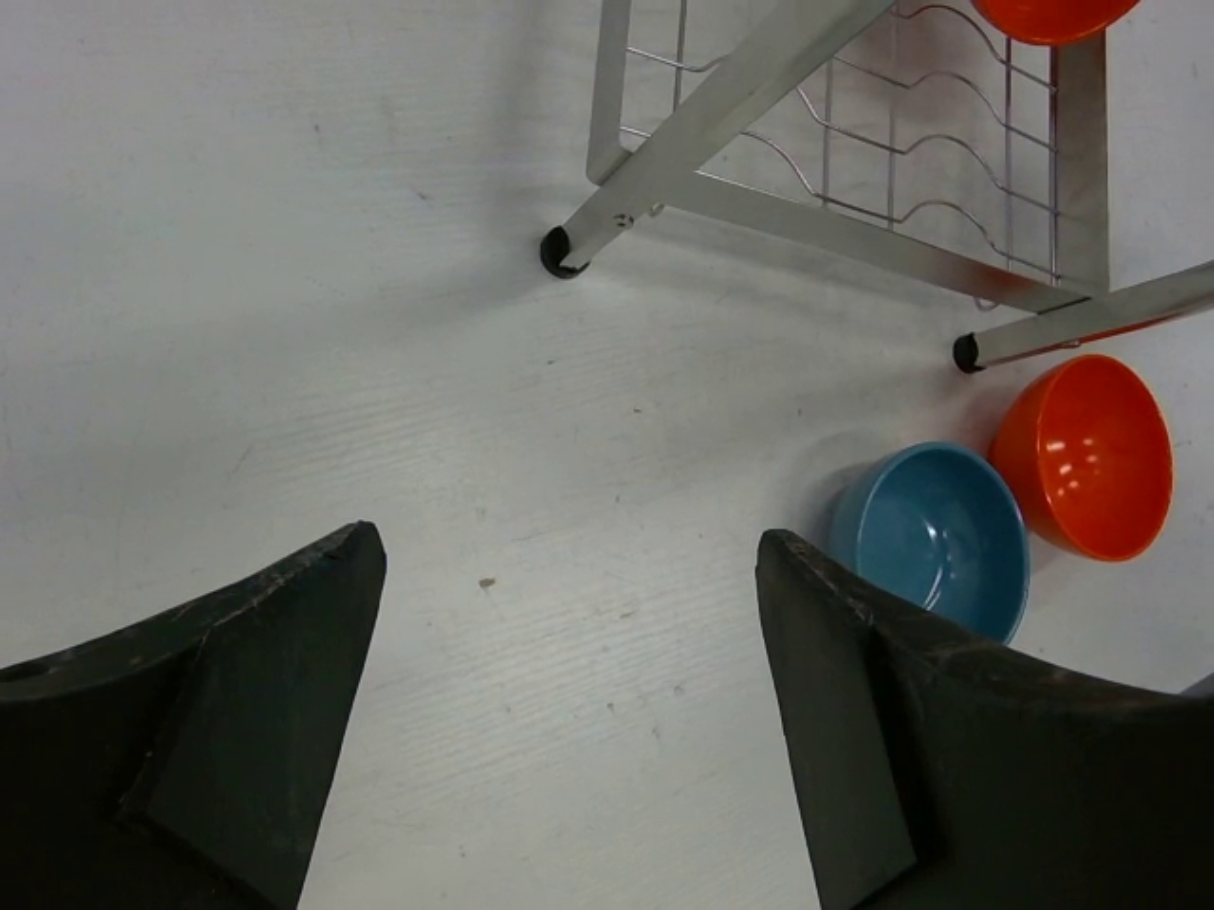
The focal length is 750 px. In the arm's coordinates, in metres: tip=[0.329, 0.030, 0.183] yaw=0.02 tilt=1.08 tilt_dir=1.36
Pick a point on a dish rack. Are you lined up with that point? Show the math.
Dish rack: at (886, 133)
Where the gripper would land if lowered vertically: (418, 558)
Error right in the image ≈ 0.258 m
Error up in the image ≈ 0.248 m
Image right, in the arm's axes = (cos(yaw), sin(yaw)) = (cos(0.02), sin(0.02)) = (1.000, 0.020)
Image up, in the arm's axes = (-sin(yaw), cos(yaw)) = (-0.020, 1.000)
Move = error right × image right + error up × image up = 0.258 × (1.000, 0.020) + 0.248 × (-0.020, 1.000) = (0.253, 0.253) m
Target = tip + move = (0.329, 0.030) + (0.253, 0.253) = (0.582, 0.283) m
Distance to move = √(0.253² + 0.253²) = 0.358 m
Lined up (within 0.02 m)? 0.358 ≥ 0.02, so no
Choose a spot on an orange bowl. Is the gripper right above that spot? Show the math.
Orange bowl: at (1082, 450)
Where the gripper would land if lowered vertically: (418, 558)
Error right in the image ≈ 0.377 m
Error up in the image ≈ 0.066 m
Image right, in the arm's axes = (cos(yaw), sin(yaw)) = (cos(0.02), sin(0.02)) = (1.000, 0.020)
Image up, in the arm's axes = (-sin(yaw), cos(yaw)) = (-0.020, 1.000)
Move = error right × image right + error up × image up = 0.377 × (1.000, 0.020) + 0.066 × (-0.020, 1.000) = (0.376, 0.074) m
Target = tip + move = (0.329, 0.030) + (0.376, 0.074) = (0.705, 0.104) m
Distance to move = √(0.376² + 0.074²) = 0.383 m
Lined up (within 0.02 m)? 0.383 ≥ 0.02, so no
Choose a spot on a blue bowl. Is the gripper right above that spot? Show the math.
Blue bowl: at (930, 526)
Where the gripper would land if lowered vertically: (418, 558)
Error right in the image ≈ 0.273 m
Error up in the image ≈ 0.021 m
Image right, in the arm's axes = (cos(yaw), sin(yaw)) = (cos(0.02), sin(0.02)) = (1.000, 0.020)
Image up, in the arm's axes = (-sin(yaw), cos(yaw)) = (-0.020, 1.000)
Move = error right × image right + error up × image up = 0.273 × (1.000, 0.020) + 0.021 × (-0.020, 1.000) = (0.273, 0.026) m
Target = tip + move = (0.329, 0.030) + (0.273, 0.026) = (0.602, 0.056) m
Distance to move = √(0.273² + 0.026²) = 0.274 m
Lined up (within 0.02 m)? 0.274 ≥ 0.02, so no
